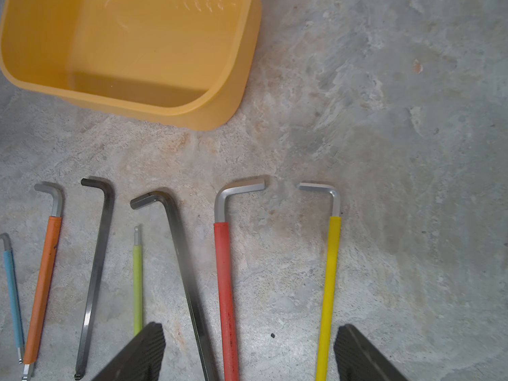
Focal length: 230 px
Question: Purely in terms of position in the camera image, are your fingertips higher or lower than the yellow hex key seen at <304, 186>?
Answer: In the camera image, the fingertips appear lower than the yellow hex key seen at <304, 186>.

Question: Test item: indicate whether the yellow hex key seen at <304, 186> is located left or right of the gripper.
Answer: Right, as far as I can tell.

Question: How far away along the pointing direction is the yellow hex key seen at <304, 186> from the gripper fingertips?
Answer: About 13.2 cm.

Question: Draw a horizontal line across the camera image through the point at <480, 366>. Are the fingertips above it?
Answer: Yes.

